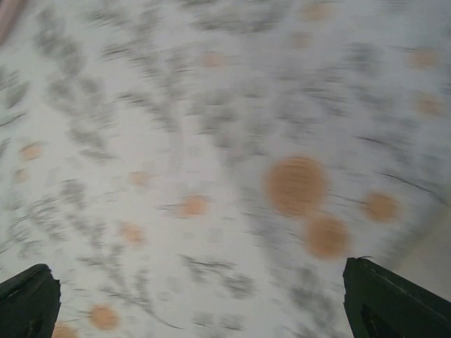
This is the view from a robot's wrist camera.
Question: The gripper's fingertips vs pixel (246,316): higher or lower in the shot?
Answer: higher

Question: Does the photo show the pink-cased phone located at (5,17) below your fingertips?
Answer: no

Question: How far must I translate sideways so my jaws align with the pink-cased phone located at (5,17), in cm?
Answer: left: 12.5 centimeters

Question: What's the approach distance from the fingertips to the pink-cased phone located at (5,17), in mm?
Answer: 135 millimeters

